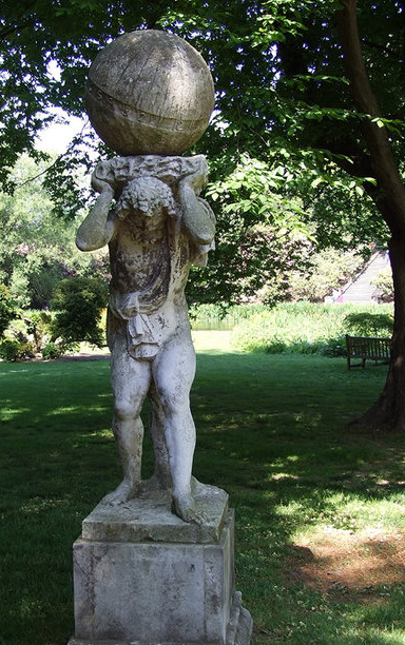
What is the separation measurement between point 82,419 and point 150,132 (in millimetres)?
9361

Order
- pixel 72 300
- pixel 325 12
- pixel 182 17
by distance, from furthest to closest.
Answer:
1. pixel 72 300
2. pixel 325 12
3. pixel 182 17

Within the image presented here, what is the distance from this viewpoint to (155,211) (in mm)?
4049

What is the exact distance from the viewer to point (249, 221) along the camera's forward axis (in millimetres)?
10836

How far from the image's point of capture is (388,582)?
5.53 metres

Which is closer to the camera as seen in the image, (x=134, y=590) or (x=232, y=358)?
(x=134, y=590)

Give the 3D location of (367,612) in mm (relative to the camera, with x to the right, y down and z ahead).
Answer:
(1126, 1982, 4962)

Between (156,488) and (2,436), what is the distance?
7.50m

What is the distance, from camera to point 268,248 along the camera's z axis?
13.6 meters

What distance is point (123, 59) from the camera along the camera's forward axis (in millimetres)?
4040

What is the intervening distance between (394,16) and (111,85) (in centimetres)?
893

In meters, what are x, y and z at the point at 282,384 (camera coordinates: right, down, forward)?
(1.96, 1.51, 17.90)

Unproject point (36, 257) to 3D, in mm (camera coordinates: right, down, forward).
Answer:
(-9520, -3720, 42133)

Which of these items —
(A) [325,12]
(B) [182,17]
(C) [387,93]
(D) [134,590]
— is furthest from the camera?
(C) [387,93]

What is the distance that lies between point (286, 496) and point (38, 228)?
121 feet

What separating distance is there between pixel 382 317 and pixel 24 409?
15.4 m

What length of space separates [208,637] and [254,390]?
503 inches

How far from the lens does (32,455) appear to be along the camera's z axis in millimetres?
9894

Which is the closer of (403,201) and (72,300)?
(403,201)

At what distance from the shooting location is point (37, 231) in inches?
1670

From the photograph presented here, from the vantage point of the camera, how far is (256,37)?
7403 millimetres

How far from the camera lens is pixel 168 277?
13.9 feet

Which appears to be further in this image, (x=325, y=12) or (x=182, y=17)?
(x=325, y=12)
